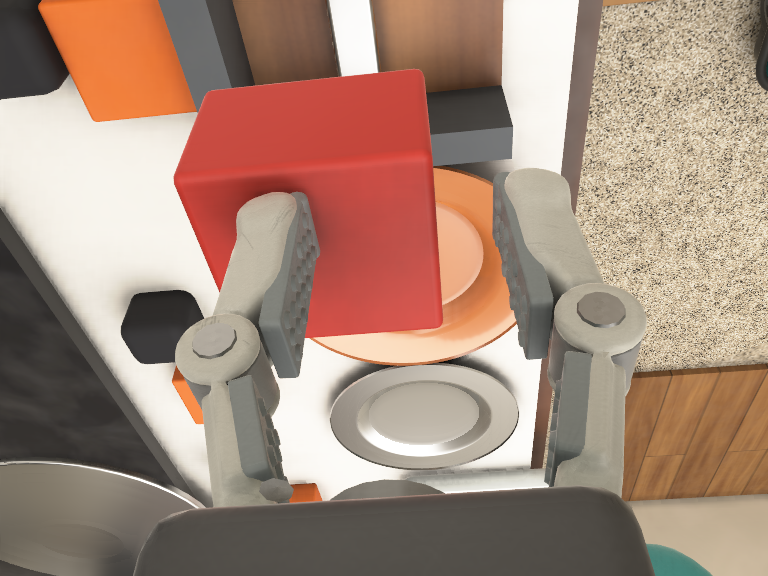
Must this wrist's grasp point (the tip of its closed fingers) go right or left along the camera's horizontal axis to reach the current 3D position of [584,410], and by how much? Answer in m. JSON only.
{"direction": "right", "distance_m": 0.022}

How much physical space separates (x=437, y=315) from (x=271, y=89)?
63mm

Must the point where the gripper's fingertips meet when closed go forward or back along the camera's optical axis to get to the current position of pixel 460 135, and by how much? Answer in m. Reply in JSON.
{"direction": "forward", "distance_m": 0.136}

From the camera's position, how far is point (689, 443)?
2193mm

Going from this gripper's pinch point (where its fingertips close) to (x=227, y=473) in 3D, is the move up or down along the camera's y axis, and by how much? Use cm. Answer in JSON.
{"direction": "down", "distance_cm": 3.2}

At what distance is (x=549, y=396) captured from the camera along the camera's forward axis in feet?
1.654

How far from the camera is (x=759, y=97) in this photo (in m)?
1.301

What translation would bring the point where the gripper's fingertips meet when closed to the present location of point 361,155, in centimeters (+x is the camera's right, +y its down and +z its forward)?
(-0.8, -1.7, -0.1)

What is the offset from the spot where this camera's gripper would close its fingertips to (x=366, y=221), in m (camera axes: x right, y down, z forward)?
(-0.007, -0.005, 0.008)

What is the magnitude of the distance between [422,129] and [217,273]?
54mm

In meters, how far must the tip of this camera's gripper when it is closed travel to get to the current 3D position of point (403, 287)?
0.023

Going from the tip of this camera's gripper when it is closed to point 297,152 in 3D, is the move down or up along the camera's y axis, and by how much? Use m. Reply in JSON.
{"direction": "up", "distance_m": 0.018}

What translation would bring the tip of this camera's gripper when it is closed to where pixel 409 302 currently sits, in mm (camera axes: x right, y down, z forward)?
(2, 11, 25)

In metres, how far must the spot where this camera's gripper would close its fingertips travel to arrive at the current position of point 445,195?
0.185

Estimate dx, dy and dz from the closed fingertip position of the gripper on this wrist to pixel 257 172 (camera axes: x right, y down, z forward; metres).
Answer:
(-0.027, -0.014, 0.000)

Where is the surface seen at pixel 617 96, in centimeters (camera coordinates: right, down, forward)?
(47.4, -38.9, 129.8)

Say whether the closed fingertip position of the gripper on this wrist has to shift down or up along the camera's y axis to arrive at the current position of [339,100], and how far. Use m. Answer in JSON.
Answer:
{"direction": "up", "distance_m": 0.031}

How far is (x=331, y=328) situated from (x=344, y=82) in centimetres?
5.6

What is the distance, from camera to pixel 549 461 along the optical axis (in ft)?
0.281

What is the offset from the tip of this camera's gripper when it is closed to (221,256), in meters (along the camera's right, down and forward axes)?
(-0.038, 0.001, 0.015)
